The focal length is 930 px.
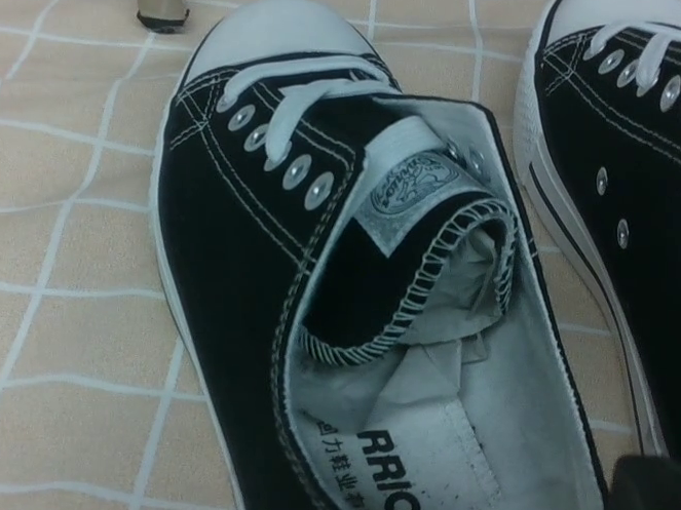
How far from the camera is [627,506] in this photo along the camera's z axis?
0.333 feet

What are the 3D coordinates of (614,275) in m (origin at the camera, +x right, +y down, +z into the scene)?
(0.080, 0.006, 0.270)

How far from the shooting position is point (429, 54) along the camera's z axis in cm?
41.4

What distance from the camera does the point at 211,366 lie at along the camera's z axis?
0.235 meters

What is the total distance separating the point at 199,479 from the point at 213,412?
0.023 metres

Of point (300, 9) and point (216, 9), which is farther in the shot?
point (216, 9)

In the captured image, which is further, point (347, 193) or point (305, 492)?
point (347, 193)

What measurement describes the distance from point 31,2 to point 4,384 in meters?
0.230

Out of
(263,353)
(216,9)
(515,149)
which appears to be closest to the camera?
(263,353)

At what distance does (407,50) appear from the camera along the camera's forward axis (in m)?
0.416

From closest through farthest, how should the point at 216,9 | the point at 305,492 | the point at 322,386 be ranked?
1. the point at 305,492
2. the point at 322,386
3. the point at 216,9

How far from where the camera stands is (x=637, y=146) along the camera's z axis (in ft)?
0.861

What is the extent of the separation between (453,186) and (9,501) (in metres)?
0.137

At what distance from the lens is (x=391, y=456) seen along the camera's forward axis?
23.0cm

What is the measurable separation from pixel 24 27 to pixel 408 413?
275 mm

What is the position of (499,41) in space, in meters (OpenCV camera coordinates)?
(0.072, -0.097, 0.428)

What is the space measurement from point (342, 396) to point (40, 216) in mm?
147

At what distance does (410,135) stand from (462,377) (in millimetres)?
63

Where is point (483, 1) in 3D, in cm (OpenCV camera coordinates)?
(6.9, -12.3, 45.8)

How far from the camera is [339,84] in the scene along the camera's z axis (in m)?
0.268

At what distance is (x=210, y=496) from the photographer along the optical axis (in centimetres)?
24.0

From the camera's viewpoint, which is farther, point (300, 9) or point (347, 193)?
point (300, 9)

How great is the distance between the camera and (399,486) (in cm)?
22.4
